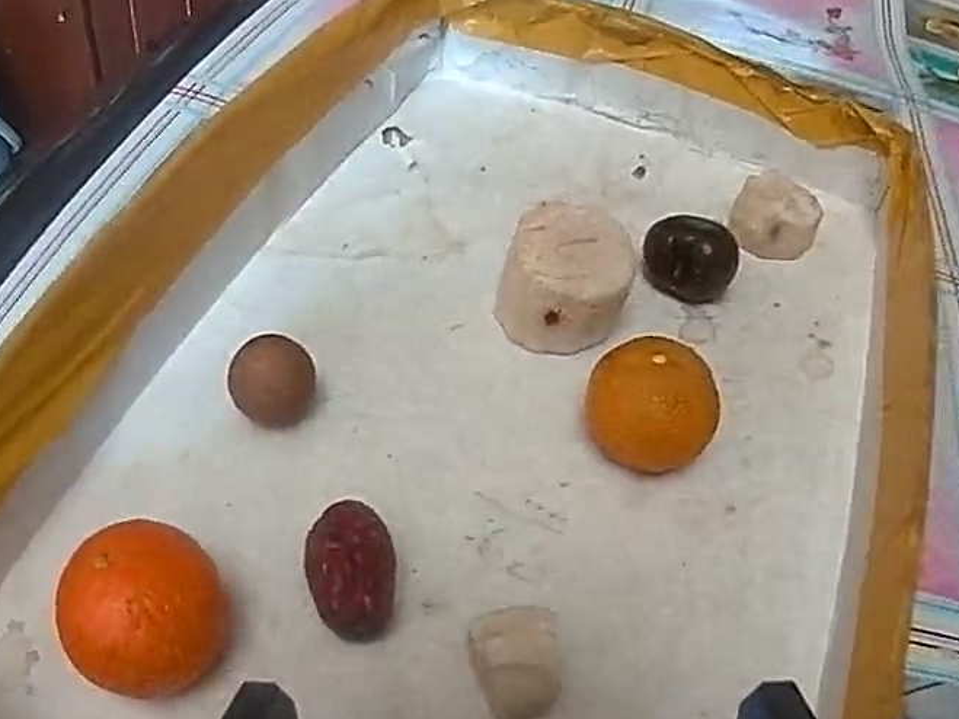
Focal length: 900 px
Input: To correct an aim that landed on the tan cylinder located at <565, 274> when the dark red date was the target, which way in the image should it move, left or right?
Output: left
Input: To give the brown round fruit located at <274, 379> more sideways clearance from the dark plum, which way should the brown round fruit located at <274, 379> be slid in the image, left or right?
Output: left
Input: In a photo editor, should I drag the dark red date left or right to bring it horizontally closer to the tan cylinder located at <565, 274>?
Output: right
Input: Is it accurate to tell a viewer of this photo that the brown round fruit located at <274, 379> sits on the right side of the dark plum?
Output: no
